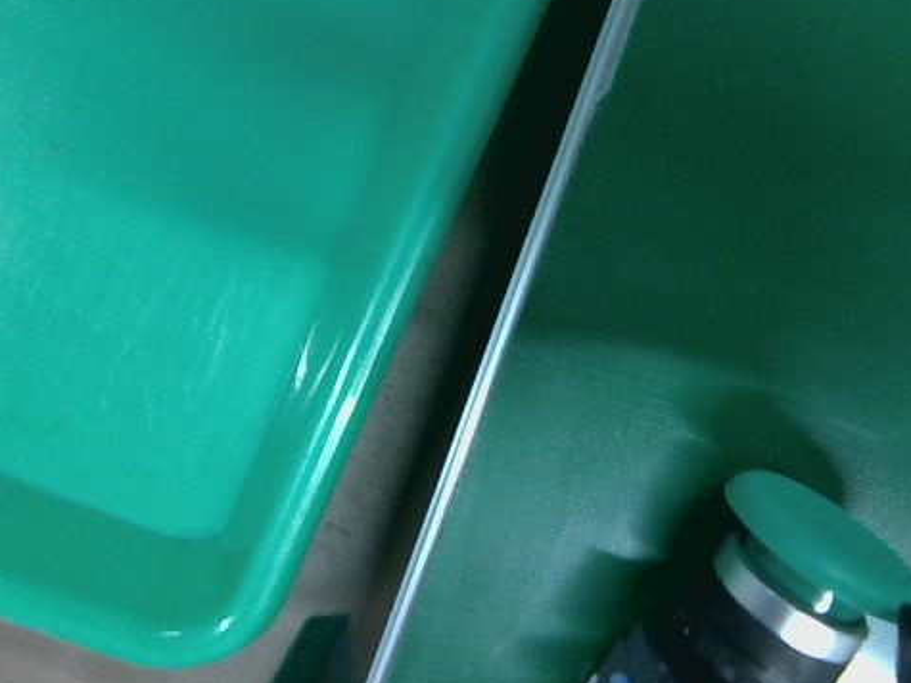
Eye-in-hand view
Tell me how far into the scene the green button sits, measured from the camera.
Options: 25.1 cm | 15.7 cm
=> 15.7 cm
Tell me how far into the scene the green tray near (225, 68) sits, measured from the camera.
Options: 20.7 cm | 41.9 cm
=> 20.7 cm
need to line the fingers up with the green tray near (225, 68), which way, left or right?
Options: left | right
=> left
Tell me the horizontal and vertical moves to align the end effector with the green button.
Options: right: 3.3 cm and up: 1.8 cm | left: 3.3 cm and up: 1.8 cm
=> right: 3.3 cm and up: 1.8 cm
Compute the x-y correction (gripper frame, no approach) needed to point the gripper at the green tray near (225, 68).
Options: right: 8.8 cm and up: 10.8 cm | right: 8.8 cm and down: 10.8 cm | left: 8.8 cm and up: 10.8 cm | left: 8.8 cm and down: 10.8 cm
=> left: 8.8 cm and up: 10.8 cm
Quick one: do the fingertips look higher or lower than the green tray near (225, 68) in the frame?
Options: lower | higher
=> lower
